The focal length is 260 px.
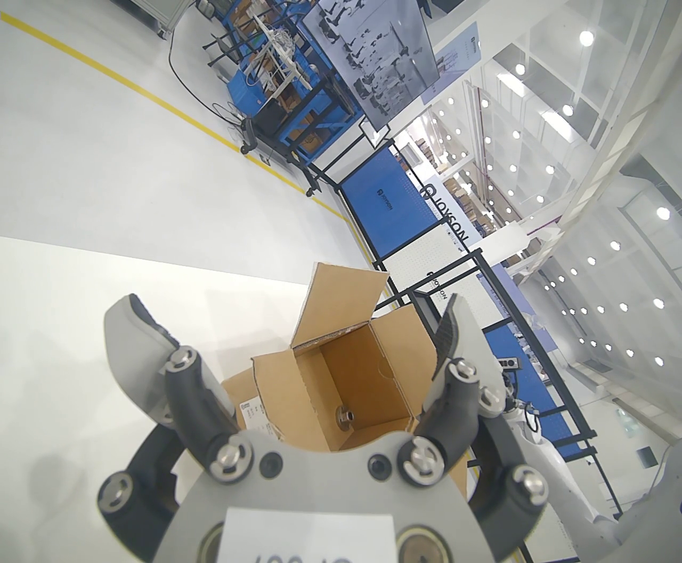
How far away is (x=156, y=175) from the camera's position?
1427mm

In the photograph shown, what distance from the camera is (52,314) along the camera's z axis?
0.912 ft

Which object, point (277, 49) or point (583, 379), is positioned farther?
point (583, 379)

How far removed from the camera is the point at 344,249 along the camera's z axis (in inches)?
121.80

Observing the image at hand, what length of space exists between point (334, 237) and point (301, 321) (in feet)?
9.153

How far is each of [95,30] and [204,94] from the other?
2.995 ft

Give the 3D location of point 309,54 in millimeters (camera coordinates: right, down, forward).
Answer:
(-175, -2519, 2655)

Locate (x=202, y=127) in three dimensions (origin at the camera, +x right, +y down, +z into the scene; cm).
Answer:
(-101.7, -130.8, 204.4)

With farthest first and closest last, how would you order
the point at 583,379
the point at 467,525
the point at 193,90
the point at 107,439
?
the point at 583,379
the point at 193,90
the point at 107,439
the point at 467,525

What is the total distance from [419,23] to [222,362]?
3165mm

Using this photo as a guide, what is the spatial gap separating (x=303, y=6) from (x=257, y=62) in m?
0.749

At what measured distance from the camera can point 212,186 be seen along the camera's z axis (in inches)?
69.85

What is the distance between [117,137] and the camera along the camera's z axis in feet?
4.387

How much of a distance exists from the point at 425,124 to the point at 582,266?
4.589 m

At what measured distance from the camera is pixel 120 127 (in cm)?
138.0

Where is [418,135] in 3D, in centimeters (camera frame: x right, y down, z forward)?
(194.4, -316.9, 524.0)

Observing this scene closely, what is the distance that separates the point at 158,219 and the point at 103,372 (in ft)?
4.166

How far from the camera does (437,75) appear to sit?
2.614 m

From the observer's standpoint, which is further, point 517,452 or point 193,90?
point 193,90

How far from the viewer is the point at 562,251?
5.645 m

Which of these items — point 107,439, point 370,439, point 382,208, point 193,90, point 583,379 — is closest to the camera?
point 107,439

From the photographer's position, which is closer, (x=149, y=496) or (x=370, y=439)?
(x=149, y=496)

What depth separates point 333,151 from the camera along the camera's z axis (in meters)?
3.522
